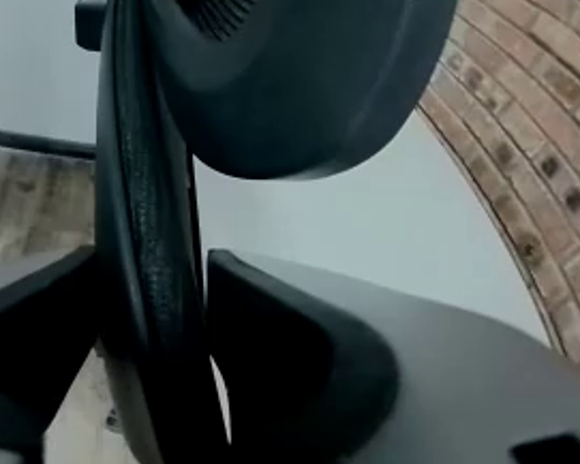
Give me the difference in range between the surface at (x=50, y=234) and the surface at (x=456, y=114), the first being farther.
1) 14.2 centimetres 2) 8.1 centimetres
1)

Give me the difference in range between the surface at (x=46, y=221) and the surface at (x=456, y=58), the first being farther.
1) 18.2 centimetres 2) 9.1 centimetres 3) 12.9 centimetres
1)

Give me the difference in range between the surface at (x=67, y=122) and the surface at (x=43, y=52), the first being farther.
1) 27.1 centimetres 2) 18.3 centimetres 3) 8.4 centimetres 4) 12.4 centimetres
1)

Find the distance between the surface at (x=22, y=234) and the camera.
1) 157.5 centimetres 2) 86.7 centimetres
2)

What is the Euclidean distance between the surface at (x=46, y=221) and the surface at (x=456, y=114)?
1) 534.3 centimetres 2) 125.6 centimetres 3) 259.0 centimetres
2)

Judging from the image, how far is the surface at (x=456, y=58) from the surface at (x=43, y=52)?
1) 116.2 centimetres 2) 205.1 centimetres
1)

